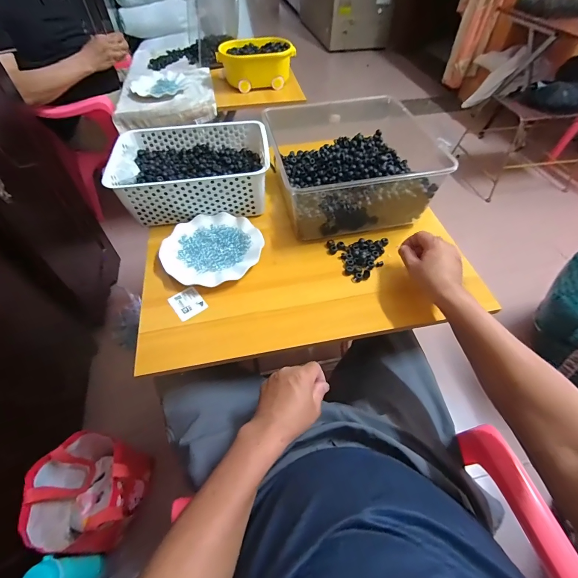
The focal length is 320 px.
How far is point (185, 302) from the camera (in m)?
0.56
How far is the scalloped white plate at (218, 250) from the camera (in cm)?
61.8
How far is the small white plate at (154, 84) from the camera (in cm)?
108.4
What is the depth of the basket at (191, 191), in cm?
68.8
